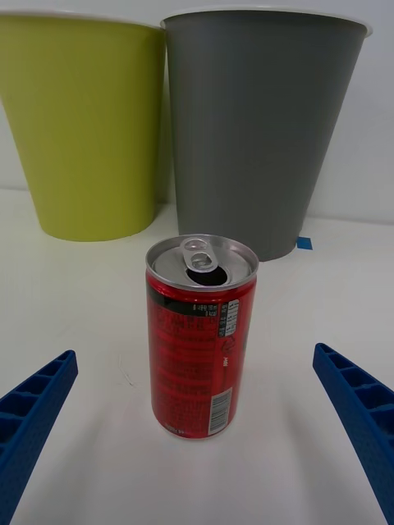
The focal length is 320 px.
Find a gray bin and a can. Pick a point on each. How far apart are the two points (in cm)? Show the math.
Gray bin: pixel (254, 119), depth ≈ 28.7 cm
Can: pixel (200, 305), depth ≈ 13.1 cm
Offset in the image plane ≈ 15.5 cm
Depth offset = 28.7 - 13.1 = 15.6 cm
Total distance = √(offset in the image plane² + depth offset²) = √(15.5² + 15.6²) = 22.0 cm
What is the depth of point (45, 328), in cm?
25.6
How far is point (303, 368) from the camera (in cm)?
22.9
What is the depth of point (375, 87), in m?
0.415
